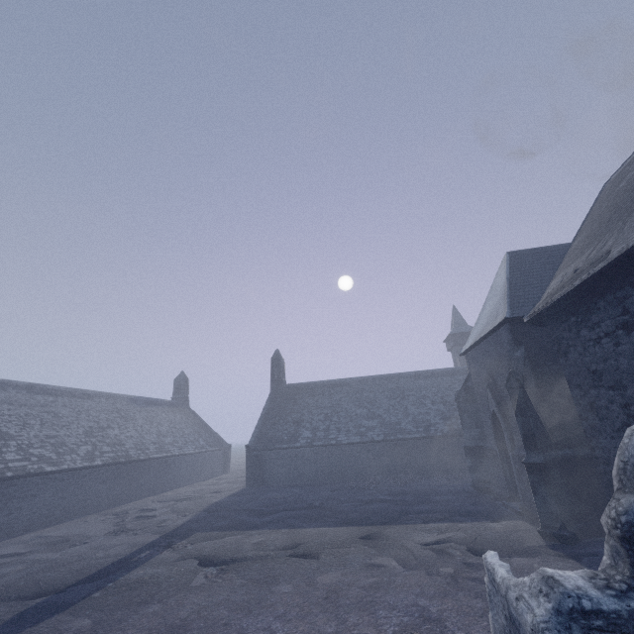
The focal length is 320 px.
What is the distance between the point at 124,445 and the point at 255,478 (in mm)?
10927

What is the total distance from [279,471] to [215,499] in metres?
6.02

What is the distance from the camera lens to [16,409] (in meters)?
21.2

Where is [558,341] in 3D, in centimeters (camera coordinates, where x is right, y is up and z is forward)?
(803, -81, 1055)

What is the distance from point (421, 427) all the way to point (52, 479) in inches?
1000

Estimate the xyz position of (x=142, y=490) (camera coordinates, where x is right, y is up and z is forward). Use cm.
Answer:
(-1407, -1399, 2552)

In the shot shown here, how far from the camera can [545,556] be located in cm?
912

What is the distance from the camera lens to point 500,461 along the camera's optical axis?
14961mm

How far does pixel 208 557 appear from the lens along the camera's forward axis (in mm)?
11180

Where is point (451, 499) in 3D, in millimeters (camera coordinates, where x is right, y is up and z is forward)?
(7040, -9585, 16625)

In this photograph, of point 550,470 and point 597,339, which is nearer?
point 597,339

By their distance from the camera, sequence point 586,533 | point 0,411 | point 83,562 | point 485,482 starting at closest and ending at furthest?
point 586,533 < point 83,562 < point 485,482 < point 0,411

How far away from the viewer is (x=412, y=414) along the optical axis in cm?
2769

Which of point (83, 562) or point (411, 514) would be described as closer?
point (83, 562)

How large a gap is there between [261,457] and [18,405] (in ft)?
57.7

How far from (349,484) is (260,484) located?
25.1ft

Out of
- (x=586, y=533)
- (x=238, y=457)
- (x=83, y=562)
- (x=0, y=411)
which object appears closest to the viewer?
(x=586, y=533)

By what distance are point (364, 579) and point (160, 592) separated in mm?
5618

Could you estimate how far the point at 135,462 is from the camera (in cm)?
2498

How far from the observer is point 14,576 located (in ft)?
35.7

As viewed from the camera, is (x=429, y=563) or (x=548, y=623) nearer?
(x=548, y=623)

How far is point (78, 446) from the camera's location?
22.0 meters

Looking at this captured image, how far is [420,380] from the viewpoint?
32031mm
